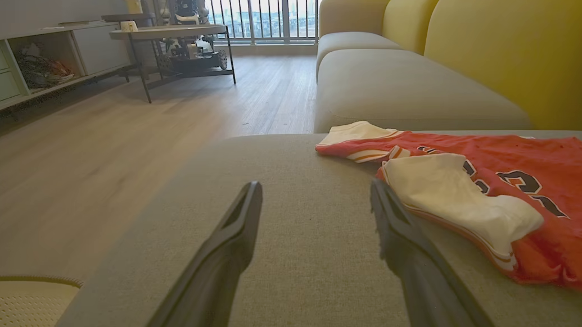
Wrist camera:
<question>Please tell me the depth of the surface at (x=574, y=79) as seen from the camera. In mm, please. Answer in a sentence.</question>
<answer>From where the picture was taken, the surface at (x=574, y=79) is about 567 mm away.</answer>
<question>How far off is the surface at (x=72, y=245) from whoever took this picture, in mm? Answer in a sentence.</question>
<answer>The surface at (x=72, y=245) lies at roughly 855 mm from the camera.</answer>
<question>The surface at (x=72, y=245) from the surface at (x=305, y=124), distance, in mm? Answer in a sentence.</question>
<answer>Going straight from the surface at (x=72, y=245) to the surface at (x=305, y=124) covers 1084 mm.</answer>
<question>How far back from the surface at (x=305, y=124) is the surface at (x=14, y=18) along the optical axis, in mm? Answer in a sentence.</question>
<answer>The offset in depth of the surface at (x=14, y=18) relative to the surface at (x=305, y=124) is 296 mm.</answer>
